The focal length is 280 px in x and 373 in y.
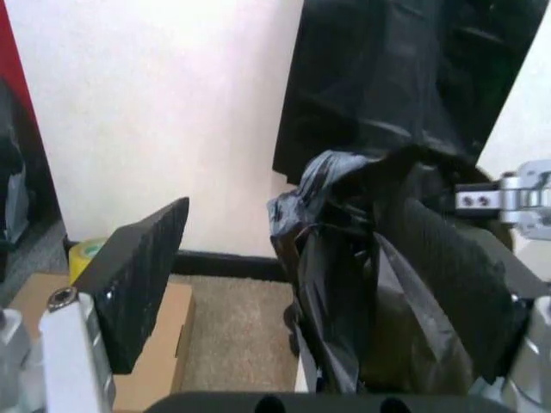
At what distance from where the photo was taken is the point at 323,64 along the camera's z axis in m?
0.407

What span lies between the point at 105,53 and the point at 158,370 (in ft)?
1.273

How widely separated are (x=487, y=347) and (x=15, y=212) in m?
0.806

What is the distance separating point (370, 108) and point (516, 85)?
0.295 meters

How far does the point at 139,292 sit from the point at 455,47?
0.467 metres

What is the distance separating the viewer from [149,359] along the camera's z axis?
0.448 meters

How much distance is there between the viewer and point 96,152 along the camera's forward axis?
1.679ft

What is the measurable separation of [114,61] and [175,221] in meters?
0.442

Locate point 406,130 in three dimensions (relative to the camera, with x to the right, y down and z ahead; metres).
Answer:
(0.211, -0.093, 0.437)

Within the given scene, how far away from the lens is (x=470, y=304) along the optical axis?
0.084 meters

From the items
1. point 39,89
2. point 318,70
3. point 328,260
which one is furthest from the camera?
point 39,89

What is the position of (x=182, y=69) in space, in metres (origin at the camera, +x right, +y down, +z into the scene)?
(-0.148, -0.173, 0.458)

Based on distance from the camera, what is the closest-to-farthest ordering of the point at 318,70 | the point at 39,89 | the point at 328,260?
the point at 328,260, the point at 318,70, the point at 39,89

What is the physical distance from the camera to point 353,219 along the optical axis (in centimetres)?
31.5

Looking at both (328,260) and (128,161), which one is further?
(128,161)

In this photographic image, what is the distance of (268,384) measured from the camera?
0.505 m

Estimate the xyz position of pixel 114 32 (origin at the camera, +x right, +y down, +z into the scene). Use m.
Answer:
(-0.246, -0.207, 0.432)

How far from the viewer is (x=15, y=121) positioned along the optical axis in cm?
54.1

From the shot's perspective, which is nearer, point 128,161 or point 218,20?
point 218,20

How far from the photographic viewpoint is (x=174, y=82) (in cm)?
46.6

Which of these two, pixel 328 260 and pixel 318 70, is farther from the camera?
pixel 318 70

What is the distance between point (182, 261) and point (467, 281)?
0.605 metres

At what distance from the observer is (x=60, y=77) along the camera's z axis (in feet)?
1.495
